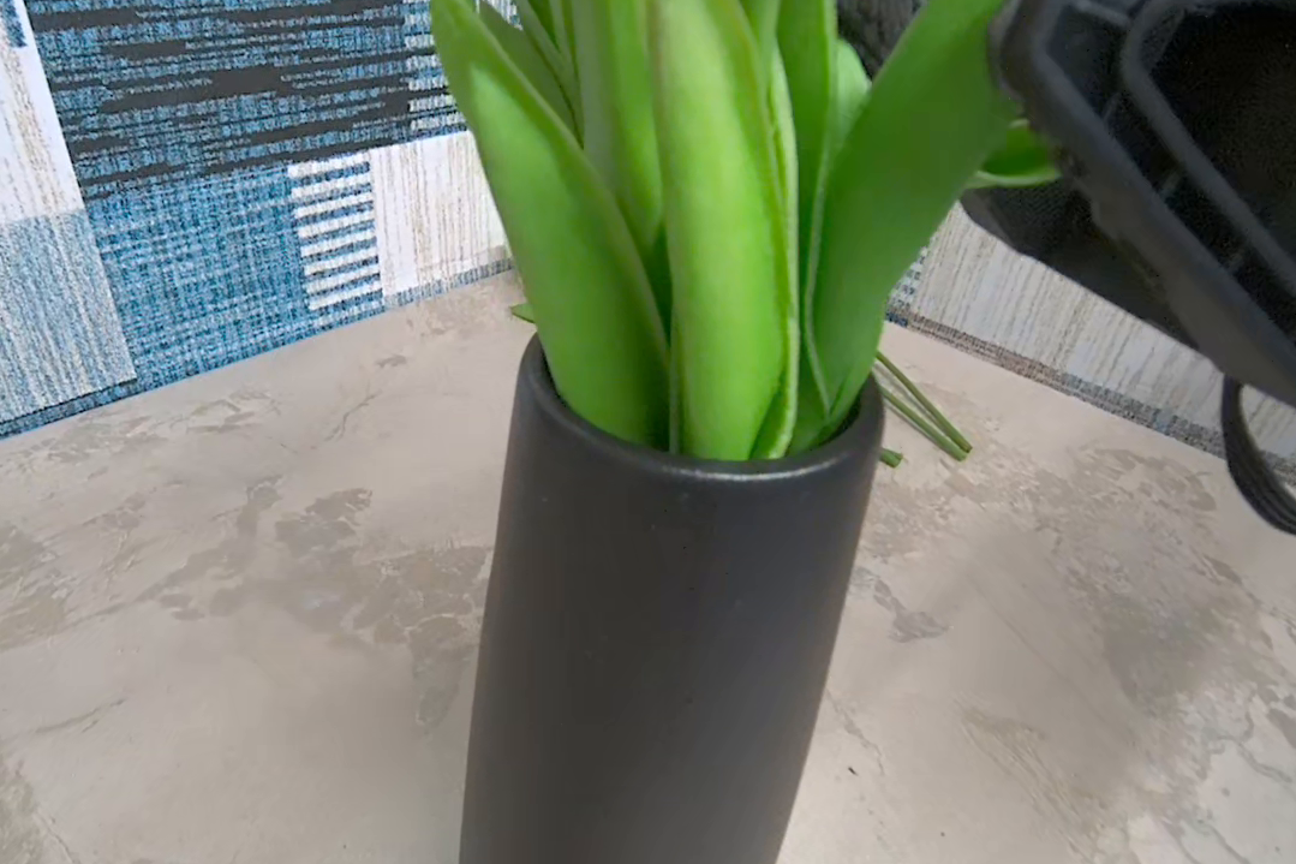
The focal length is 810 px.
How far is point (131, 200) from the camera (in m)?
0.532
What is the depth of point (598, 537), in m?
0.143
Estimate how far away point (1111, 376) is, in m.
0.639
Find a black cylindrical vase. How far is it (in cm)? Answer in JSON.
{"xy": [662, 716], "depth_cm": 16.0}
